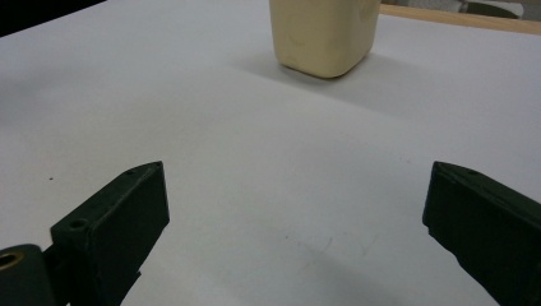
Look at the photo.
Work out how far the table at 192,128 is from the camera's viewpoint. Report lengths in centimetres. Somewhere near 23.4cm.
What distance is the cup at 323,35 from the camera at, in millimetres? 226mm, roughly.
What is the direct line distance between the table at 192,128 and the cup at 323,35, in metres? 0.133m or so.
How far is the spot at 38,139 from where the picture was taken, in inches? Looks like 9.7in.
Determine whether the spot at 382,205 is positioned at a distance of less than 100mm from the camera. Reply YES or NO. NO
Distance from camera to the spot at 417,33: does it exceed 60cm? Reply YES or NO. NO
